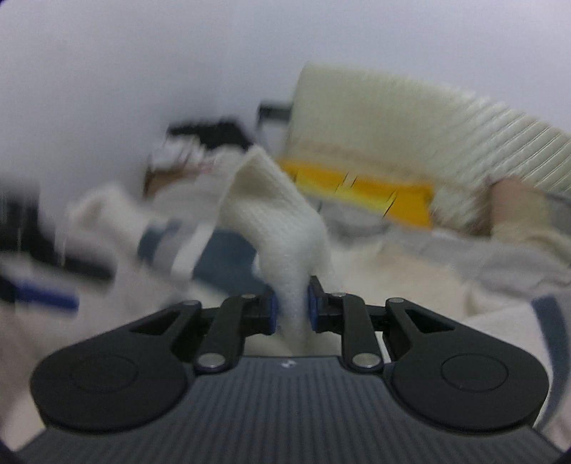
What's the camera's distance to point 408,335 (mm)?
64 millimeters
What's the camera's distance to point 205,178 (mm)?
706 millimeters
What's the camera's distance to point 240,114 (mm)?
1301 millimeters
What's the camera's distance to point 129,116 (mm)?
918 millimeters
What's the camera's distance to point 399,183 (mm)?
953 millimeters
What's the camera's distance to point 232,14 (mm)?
1168 millimeters
